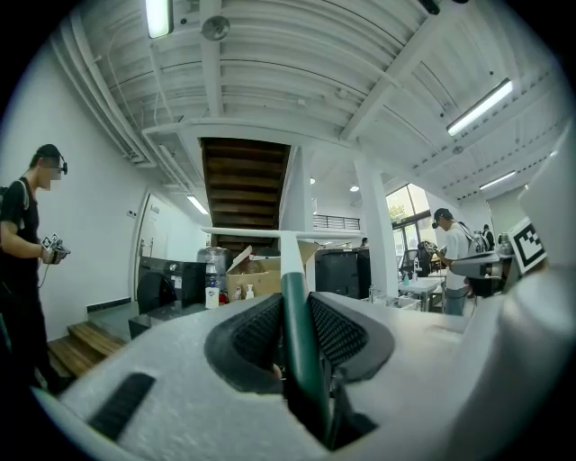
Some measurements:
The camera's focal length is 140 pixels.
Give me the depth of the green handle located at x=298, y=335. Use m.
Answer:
About 0.08 m
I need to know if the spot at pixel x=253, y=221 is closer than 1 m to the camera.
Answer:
No
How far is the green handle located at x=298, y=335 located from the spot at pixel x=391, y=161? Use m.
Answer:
About 2.75 m
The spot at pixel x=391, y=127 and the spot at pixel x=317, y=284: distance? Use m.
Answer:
About 2.36 m
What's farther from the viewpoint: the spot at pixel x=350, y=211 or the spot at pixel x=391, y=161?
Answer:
The spot at pixel x=350, y=211
